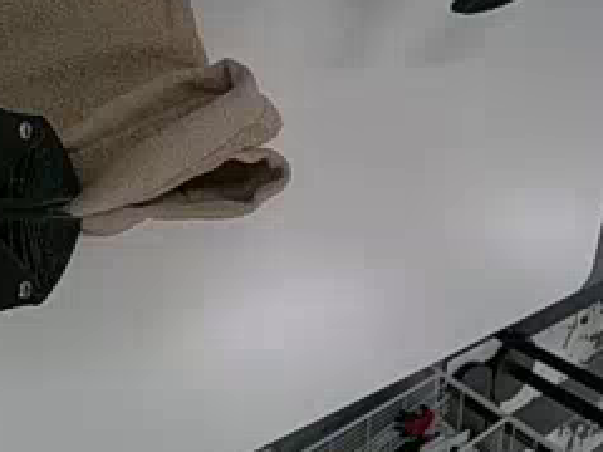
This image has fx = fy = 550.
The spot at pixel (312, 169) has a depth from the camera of 44.3 centimeters.
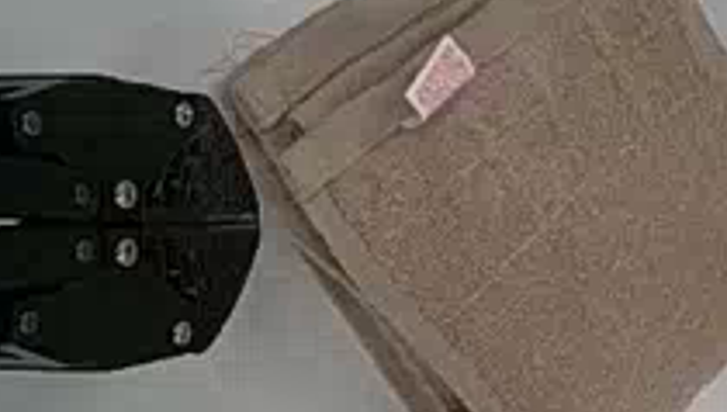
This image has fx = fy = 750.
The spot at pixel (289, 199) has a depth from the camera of 23.9 centimeters.
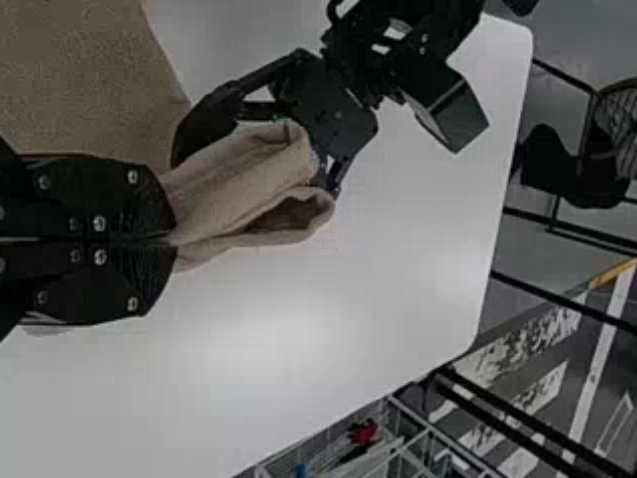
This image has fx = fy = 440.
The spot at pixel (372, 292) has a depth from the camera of 62.7 centimeters.
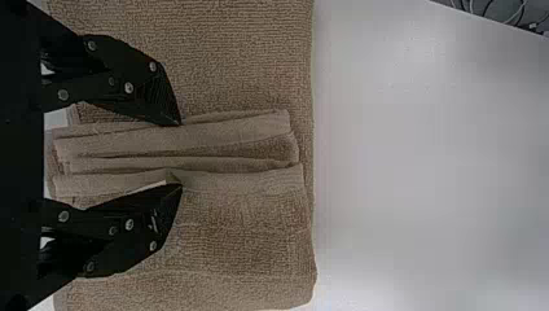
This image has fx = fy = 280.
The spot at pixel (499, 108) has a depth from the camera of 27.0 centimeters.
